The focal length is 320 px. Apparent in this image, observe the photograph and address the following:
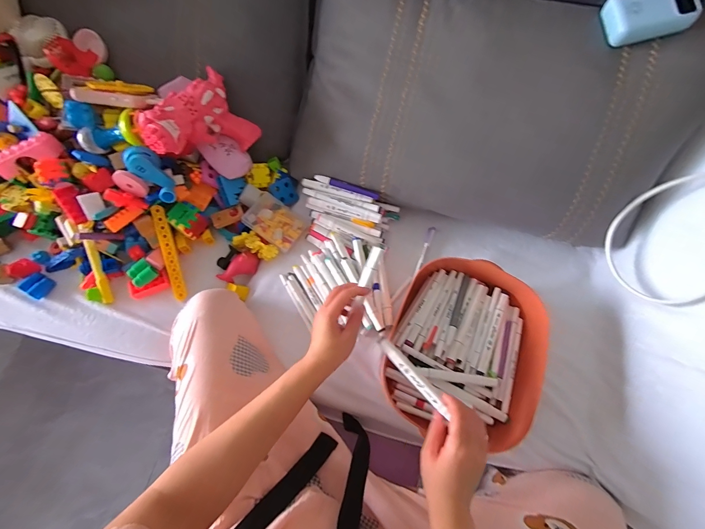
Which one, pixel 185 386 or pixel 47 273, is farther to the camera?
pixel 47 273

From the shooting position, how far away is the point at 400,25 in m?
0.54

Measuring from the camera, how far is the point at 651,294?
1.683ft

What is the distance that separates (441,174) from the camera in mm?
591

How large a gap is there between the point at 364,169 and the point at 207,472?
504 millimetres

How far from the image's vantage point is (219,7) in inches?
23.92

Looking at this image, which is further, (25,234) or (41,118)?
(25,234)

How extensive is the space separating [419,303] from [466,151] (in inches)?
11.06

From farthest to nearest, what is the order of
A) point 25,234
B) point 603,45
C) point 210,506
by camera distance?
point 25,234 > point 603,45 > point 210,506

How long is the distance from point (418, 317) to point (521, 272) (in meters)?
0.25

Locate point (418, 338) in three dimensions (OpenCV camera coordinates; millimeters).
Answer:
(111, 126, 550)

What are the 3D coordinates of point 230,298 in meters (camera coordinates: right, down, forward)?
(-0.220, 0.061, 0.585)

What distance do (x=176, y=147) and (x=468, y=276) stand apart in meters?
0.54

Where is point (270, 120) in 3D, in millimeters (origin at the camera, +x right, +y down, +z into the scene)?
(-172, -303, 682)

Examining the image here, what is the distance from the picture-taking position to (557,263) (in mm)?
650

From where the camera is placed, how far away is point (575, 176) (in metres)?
0.53

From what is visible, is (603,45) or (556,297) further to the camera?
(556,297)

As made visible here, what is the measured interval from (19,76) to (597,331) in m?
1.12

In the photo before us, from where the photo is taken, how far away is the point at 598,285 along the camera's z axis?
610 millimetres

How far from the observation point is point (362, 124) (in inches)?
22.71

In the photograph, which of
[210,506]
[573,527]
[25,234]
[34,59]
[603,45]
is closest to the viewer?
[210,506]

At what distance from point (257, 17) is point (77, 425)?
3.812 feet

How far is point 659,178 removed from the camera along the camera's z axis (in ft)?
1.79
